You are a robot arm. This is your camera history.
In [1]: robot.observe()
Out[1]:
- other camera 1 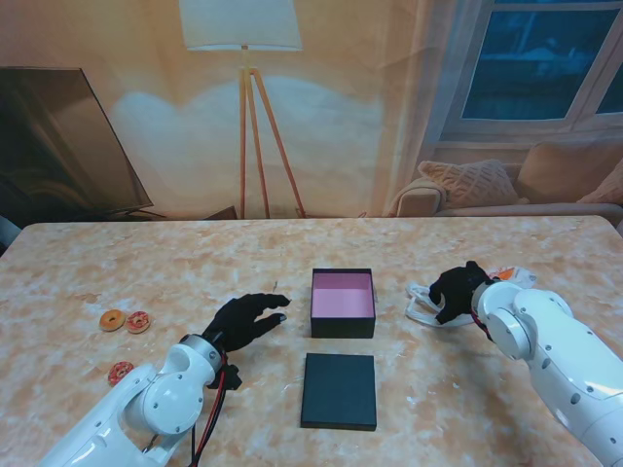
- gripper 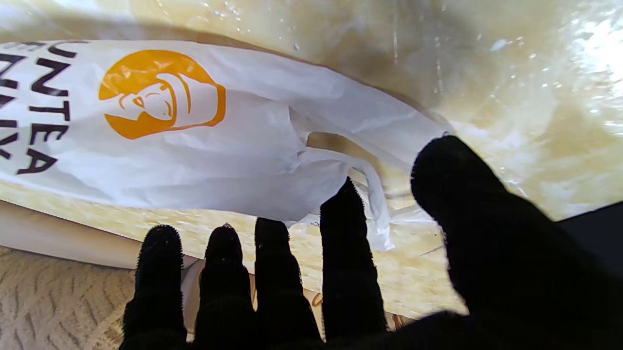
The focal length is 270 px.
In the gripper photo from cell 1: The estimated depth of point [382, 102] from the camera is 115 millimetres.
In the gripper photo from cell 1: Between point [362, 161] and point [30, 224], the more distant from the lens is point [30, 224].
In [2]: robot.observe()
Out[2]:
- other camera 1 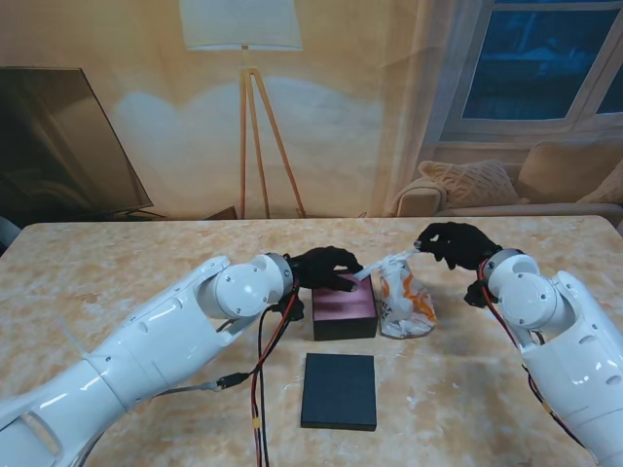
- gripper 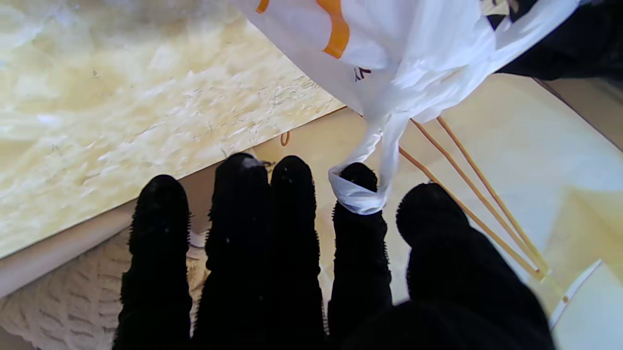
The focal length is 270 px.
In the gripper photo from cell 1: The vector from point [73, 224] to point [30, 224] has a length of 39 millimetres.
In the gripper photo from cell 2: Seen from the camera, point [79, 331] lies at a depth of 275 millimetres.
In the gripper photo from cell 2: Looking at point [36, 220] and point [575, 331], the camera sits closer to point [36, 220].
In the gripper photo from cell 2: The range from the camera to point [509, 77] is 561 millimetres.
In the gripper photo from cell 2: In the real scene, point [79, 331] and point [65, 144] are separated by 201 millimetres, point to point.
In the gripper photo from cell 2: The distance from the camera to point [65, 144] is 224 millimetres.
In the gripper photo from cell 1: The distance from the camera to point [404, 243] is 233 millimetres.
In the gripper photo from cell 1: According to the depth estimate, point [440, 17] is 89 millimetres from the camera.
